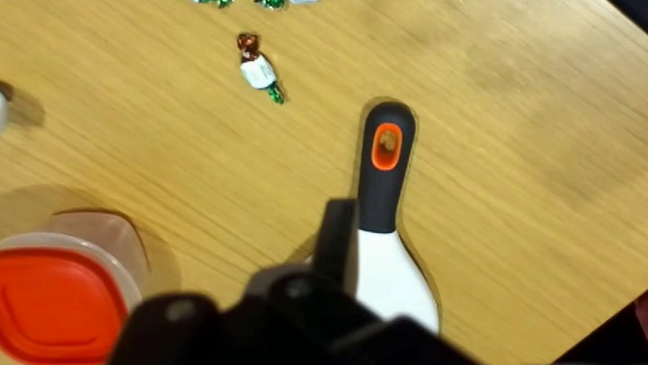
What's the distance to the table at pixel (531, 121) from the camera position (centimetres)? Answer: 47.5 cm
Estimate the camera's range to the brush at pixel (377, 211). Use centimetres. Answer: 52.4 cm
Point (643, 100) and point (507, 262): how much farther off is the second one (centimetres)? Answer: 10.5 cm
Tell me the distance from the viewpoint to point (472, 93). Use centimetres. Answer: 47.1 cm
